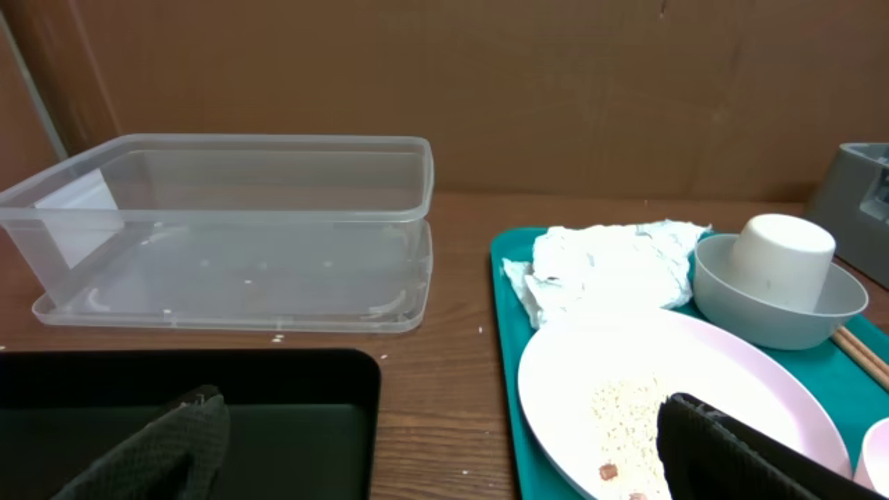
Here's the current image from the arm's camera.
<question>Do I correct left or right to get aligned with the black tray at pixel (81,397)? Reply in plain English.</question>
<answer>From what I can see, left.</answer>
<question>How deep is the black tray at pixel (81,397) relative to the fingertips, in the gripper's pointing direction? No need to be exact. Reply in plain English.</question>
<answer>143 mm or so.</answer>
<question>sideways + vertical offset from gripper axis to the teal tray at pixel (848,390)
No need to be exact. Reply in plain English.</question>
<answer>Aligning the claw with the teal tray at pixel (848,390) in gripper coordinates takes 286 mm right and 156 mm down.</answer>
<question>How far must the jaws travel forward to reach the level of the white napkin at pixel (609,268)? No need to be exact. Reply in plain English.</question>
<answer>269 mm ahead.</answer>
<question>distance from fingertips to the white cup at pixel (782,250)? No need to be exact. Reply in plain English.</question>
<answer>I estimate 341 mm.</answer>
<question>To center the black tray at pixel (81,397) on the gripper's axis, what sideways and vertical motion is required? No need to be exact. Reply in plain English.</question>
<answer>To center the black tray at pixel (81,397) on the tool axis, the gripper moves 232 mm left and 137 mm down.</answer>
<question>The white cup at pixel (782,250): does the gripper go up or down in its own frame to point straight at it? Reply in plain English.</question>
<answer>In the tool frame, pointing straight at the white cup at pixel (782,250) requires the gripper to move down.</answer>
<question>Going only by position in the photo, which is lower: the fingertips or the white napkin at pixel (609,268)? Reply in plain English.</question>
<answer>In the photo, the fingertips appear lower than the white napkin at pixel (609,268).</answer>
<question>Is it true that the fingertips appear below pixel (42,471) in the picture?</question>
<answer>No.</answer>
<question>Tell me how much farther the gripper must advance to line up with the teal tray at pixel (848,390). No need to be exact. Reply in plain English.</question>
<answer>That'd be 171 mm.</answer>
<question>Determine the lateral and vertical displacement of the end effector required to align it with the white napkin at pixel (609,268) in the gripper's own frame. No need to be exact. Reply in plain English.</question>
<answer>It's 140 mm right and 111 mm down in the gripper's frame.</answer>
